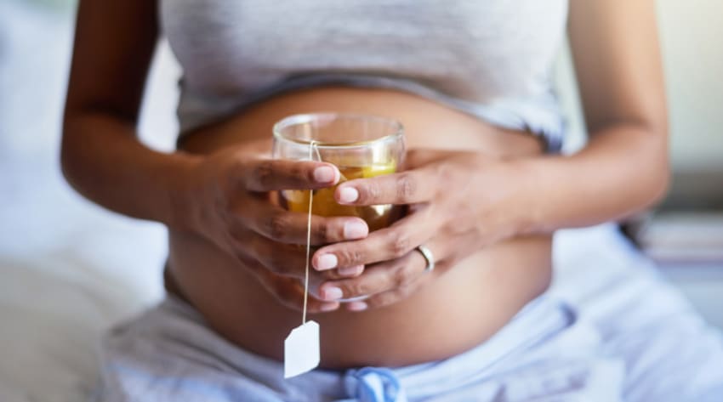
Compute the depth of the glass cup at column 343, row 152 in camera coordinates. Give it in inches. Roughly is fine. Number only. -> 28
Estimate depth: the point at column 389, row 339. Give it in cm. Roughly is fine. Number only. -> 82
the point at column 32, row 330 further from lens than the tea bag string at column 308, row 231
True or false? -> true
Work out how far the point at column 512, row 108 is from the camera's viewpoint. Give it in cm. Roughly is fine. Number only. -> 90
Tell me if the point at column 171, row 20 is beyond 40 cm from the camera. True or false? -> true
